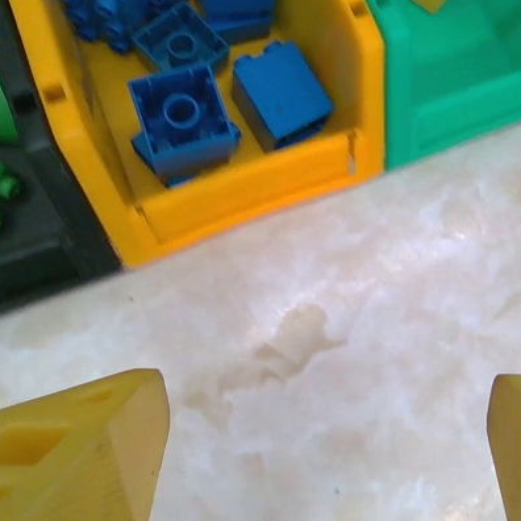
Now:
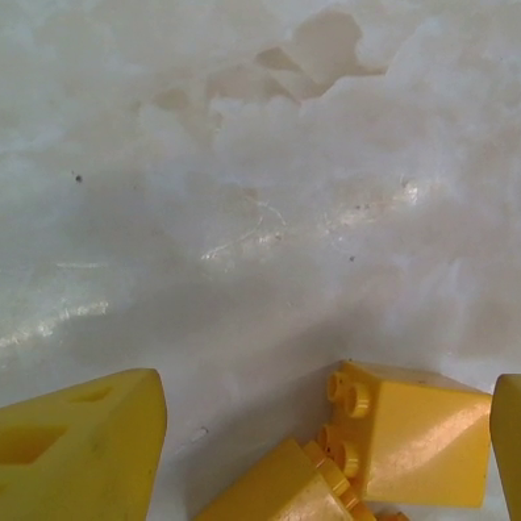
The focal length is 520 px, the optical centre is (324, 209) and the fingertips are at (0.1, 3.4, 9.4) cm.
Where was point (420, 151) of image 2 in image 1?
[381, 397]
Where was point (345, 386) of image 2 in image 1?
out of view
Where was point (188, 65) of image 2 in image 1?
[205, 371]
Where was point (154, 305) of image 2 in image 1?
out of view
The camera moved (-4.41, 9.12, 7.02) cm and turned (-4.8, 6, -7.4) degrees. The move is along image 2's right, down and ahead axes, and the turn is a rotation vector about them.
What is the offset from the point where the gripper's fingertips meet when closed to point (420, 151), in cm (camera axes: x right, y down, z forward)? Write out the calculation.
Match in image 1: (381, 397)
Lens distortion: small
Corrected for the turn = (381, 397) rotated by (4.8, -6, 7.4) degrees = (305, 351)
Parallax in y = 351 − 151 = 200 px
Pixels from centre = 351 − 209 = 142 px
Depth = (focal length × move down − pixels from centre × move ahead) / parallax = (520 × 9.12 − 142 × 7.02) / 200 = (4742.4 − 996.84) / 200 = 3745.56 / 200 = 18.7 cm
Right of the camera = (x − centre x) × depth / focal length = (420 − 324) × 18.7 / 520 = 3.5 cm
Down from the camera = (y − centre y) × depth / focal length = (151 − 209) × 18.7 / 520 = -2.1 cm
From the fingertips = (right, down, depth) − fingertips = (3.5, -2.1, 18.7) − (0.1, 3.4, 9.4) = (3.4, -5.5, 9.3) cm
Is that point where the fingertips would close? no
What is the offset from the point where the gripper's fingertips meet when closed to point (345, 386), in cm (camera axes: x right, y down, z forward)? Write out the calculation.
Match in image 1: out of view, so can't triangulate
Estimated depth ≈ 15.4 cm
Right of the camera = (x − centre x) × depth / focal length = (345 − 324) × 15.4 / 520 = 0.6 cm
Down from the camera = (y − centre y) × depth / focal length = (386 − 209) × 15.4 / 520 = 5.2 cm
From the fingertips = (right, down, depth) − fingertips = (0.6, 5.2, 15.4) − (0.1, 3.4, 9.4) = (0.5, 1.8, 6.0) cm
Is that point where the fingertips would close? no
